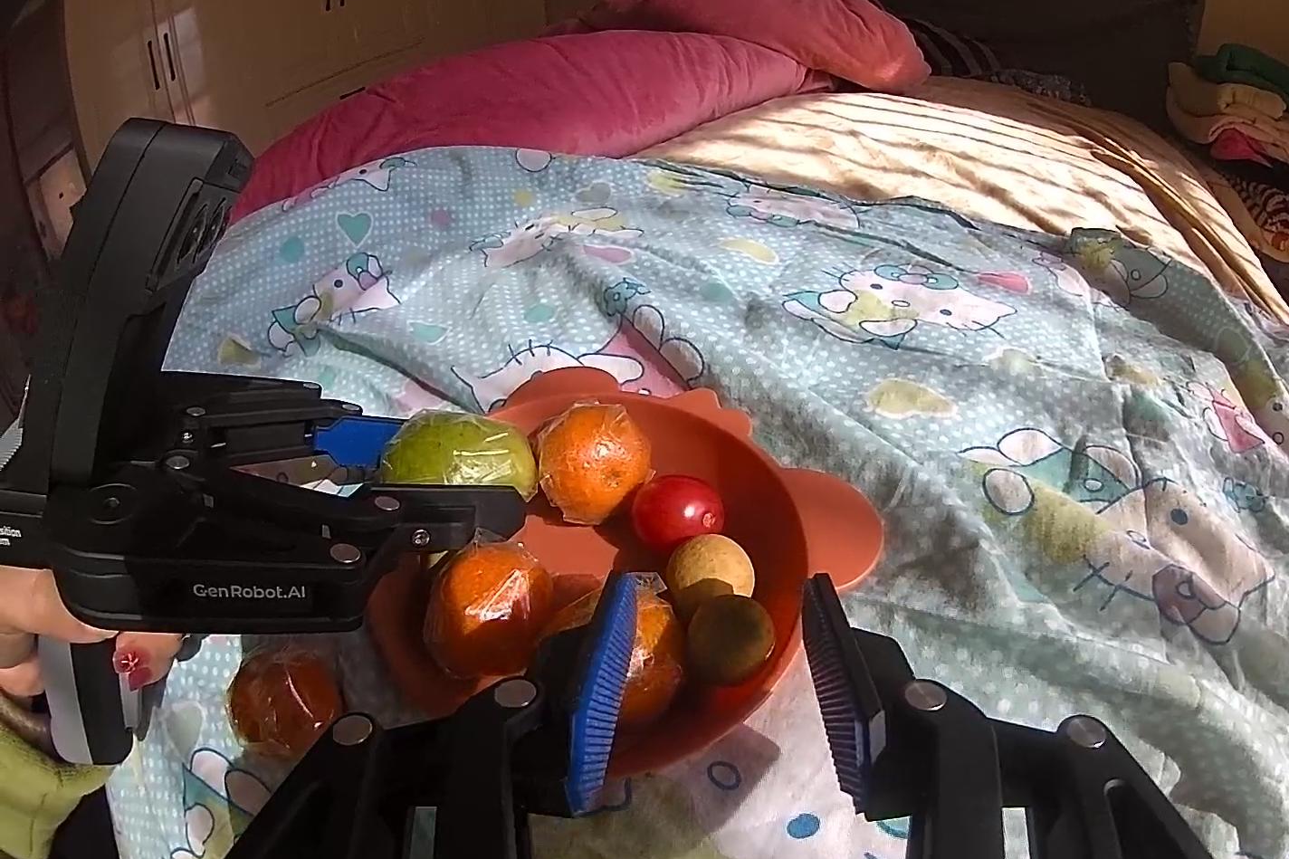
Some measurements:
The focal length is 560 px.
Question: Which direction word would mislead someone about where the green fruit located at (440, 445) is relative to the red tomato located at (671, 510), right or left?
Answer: right

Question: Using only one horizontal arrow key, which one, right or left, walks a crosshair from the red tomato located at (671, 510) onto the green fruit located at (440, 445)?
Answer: left

